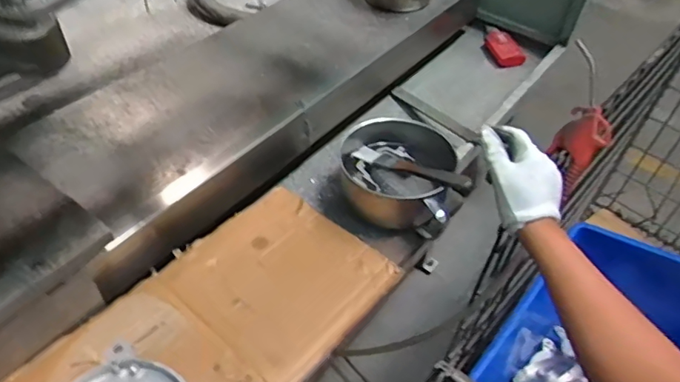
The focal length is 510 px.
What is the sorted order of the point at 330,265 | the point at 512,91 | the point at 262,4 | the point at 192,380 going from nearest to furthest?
the point at 192,380
the point at 330,265
the point at 512,91
the point at 262,4

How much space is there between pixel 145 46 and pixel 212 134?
45.3cm

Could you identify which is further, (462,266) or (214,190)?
(462,266)

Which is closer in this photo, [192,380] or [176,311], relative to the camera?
[192,380]

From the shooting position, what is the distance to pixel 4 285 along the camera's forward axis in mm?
468

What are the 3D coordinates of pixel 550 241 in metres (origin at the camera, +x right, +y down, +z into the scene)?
(0.223, 0.054, 0.545)

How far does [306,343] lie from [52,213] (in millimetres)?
293

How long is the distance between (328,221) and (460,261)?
97.8cm

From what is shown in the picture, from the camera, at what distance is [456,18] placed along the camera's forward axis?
1105 millimetres

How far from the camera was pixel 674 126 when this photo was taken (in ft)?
4.847

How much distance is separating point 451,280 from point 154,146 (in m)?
1.111

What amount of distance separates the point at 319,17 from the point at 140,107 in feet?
1.193

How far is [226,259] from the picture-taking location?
0.603 m

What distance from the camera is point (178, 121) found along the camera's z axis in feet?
2.324

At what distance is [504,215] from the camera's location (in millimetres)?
567

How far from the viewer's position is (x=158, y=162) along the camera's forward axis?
0.646m

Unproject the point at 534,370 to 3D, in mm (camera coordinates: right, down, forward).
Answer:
(430, 397, 1135)

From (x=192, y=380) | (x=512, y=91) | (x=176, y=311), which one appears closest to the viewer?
(x=192, y=380)

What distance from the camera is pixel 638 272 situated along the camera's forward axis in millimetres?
1156

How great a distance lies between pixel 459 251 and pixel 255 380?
1.122 meters

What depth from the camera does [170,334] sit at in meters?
0.542

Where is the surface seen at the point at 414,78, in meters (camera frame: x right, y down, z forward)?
(0.147, -0.224, 1.016)

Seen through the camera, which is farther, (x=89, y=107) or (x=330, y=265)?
(x=89, y=107)
